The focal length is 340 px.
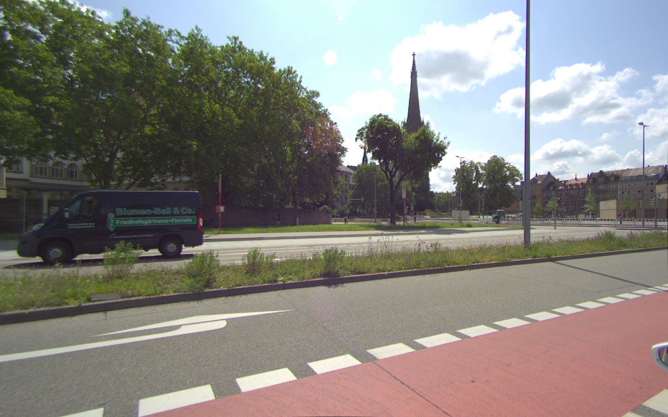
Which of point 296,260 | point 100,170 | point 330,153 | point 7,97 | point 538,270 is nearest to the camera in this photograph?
point 296,260

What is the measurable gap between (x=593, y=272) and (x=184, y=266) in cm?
950

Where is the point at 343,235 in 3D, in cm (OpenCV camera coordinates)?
(45, 149, 2167)

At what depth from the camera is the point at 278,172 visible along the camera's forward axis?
44807 mm

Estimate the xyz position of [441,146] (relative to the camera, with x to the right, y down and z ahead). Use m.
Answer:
(10.15, -5.97, 33.11)

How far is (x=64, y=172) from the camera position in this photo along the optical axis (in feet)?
186

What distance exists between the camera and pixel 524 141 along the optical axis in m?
12.1

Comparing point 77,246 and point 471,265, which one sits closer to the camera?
point 471,265

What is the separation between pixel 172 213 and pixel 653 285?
12.9 m

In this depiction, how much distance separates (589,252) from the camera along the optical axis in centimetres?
1210

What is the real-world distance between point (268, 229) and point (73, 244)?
13.4 metres

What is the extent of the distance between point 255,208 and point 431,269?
115 feet

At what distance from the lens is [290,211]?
157 ft

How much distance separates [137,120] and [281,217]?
20.9 m

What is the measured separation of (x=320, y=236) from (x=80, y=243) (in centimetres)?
1239

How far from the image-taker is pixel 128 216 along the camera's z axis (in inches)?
423

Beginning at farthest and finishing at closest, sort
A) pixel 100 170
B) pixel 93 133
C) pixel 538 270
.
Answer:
pixel 100 170 > pixel 93 133 > pixel 538 270

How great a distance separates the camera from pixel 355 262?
26.1 ft

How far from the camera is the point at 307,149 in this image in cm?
4633

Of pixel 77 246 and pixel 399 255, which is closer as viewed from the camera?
pixel 399 255

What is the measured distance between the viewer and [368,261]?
8174 millimetres

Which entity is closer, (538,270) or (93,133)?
(538,270)

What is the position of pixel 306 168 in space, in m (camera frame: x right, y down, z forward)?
(-3.76, -5.09, 42.98)
